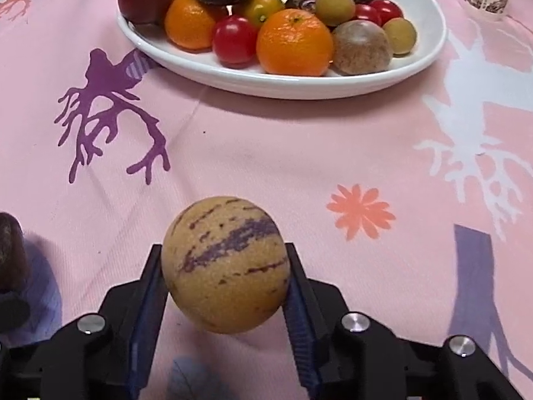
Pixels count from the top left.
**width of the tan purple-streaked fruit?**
~36 mm

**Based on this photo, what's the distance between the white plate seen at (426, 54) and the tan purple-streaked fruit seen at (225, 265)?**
~194 mm

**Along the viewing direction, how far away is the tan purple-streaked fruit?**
~92 mm

